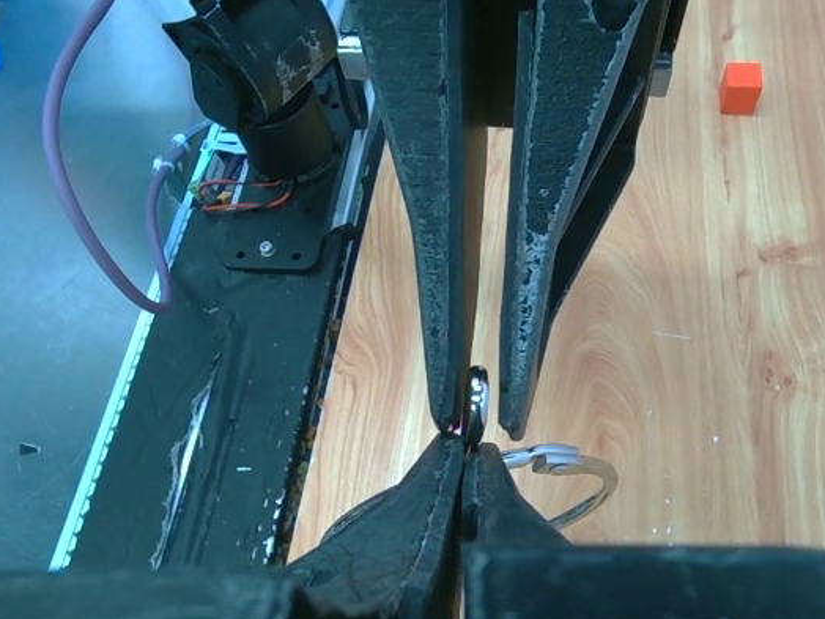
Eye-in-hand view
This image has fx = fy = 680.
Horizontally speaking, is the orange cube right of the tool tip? yes
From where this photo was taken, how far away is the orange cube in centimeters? Roughly 47.8 centimeters.
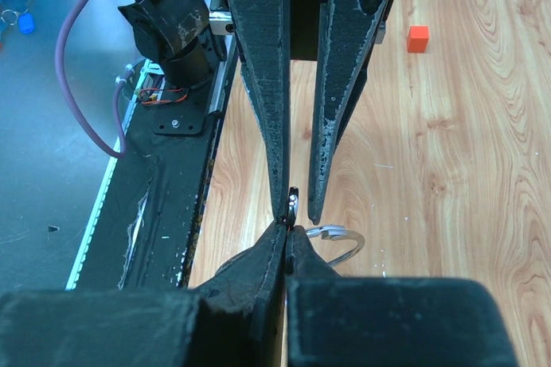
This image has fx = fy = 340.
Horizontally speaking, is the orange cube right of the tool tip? yes
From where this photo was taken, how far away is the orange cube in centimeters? Roughly 47.5 centimeters.
